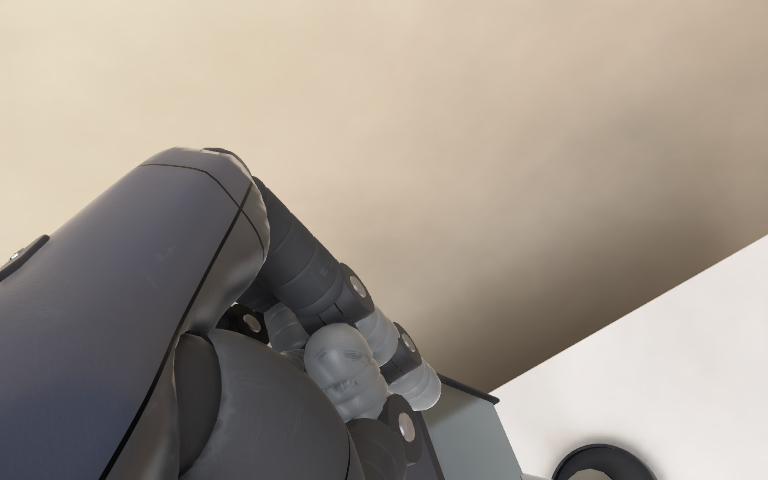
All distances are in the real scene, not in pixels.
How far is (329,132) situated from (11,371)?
666mm

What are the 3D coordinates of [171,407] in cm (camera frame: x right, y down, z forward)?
(-2.9, 2.2, 8.7)

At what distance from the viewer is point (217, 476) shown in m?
0.094

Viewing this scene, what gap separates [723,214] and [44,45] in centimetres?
108.2

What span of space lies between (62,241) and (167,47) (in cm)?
53.8

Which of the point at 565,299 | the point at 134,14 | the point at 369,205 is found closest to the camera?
the point at 134,14

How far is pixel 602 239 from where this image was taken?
1090 mm

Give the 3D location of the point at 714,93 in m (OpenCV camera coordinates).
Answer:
(0.448, -0.199, 0.874)

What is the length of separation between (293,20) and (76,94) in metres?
0.212

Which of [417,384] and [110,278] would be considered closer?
[110,278]

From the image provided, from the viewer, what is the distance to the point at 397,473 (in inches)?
5.53

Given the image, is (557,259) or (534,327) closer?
(557,259)

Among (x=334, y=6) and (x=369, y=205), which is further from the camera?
(x=369, y=205)

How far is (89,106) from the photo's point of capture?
61.1cm

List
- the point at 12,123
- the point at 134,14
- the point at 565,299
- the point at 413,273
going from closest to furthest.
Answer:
the point at 134,14 → the point at 12,123 → the point at 413,273 → the point at 565,299

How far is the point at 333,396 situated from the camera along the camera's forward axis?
149 mm

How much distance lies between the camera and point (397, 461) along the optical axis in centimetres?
14.2

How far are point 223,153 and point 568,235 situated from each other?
97.0cm

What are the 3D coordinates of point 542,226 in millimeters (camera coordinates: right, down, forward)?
(247, -21, 1004)

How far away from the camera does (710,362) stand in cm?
63.6

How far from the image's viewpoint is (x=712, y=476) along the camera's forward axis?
600 millimetres

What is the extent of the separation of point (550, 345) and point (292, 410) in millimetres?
1338

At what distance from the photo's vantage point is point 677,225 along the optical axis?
44.45 inches
